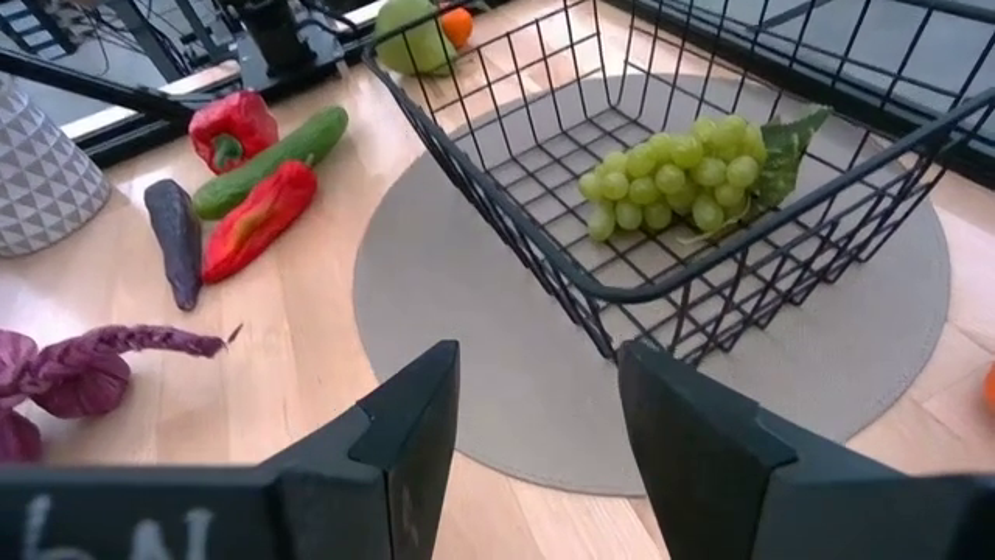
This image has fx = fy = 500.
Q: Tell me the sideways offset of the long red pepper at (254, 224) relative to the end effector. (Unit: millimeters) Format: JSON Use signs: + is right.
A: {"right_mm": -208}
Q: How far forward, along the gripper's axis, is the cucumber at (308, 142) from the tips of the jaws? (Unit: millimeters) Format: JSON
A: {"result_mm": 377}
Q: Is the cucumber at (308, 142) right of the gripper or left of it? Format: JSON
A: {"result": "left"}
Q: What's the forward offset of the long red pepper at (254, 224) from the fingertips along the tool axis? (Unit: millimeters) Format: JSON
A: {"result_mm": 291}
